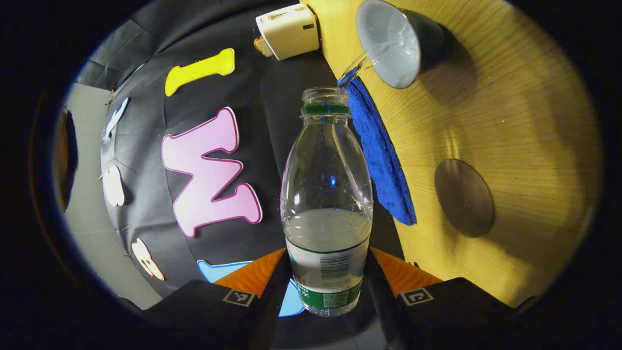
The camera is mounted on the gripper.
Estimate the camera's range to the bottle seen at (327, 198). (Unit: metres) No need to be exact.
0.10m
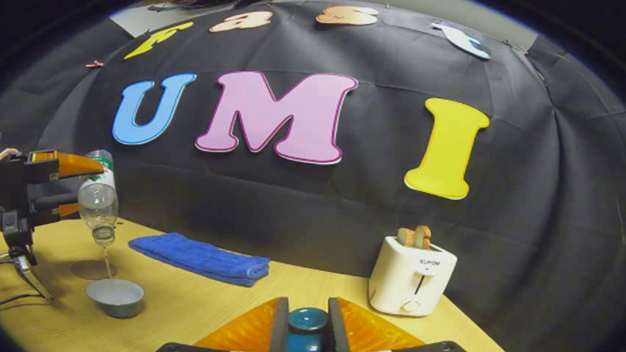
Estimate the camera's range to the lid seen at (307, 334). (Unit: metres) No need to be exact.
0.10m
